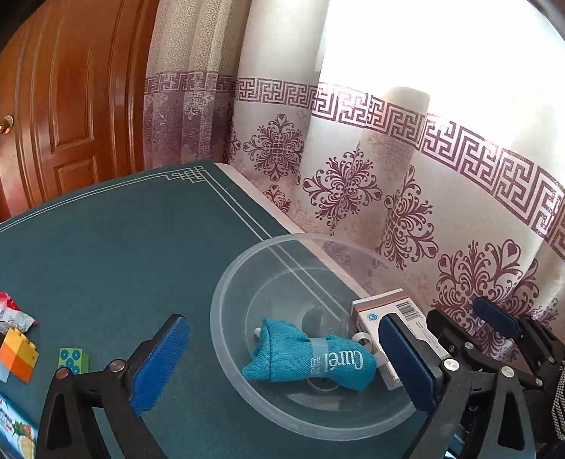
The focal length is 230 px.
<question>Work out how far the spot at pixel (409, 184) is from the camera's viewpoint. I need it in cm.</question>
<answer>About 22.7 cm from the camera.</answer>
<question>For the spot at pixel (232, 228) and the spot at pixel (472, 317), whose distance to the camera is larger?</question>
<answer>The more distant is the spot at pixel (232, 228).</answer>
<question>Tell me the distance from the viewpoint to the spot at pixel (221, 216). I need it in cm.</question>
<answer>About 32.0 cm from the camera.</answer>
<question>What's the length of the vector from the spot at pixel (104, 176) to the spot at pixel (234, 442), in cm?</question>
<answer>92.7 cm</answer>
